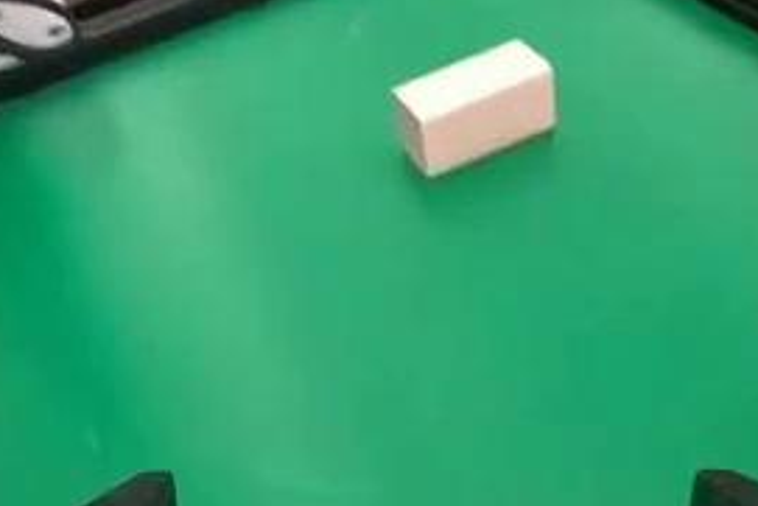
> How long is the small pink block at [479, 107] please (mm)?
Around 67 millimetres.
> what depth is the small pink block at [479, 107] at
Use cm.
Around 36.9 centimetres.
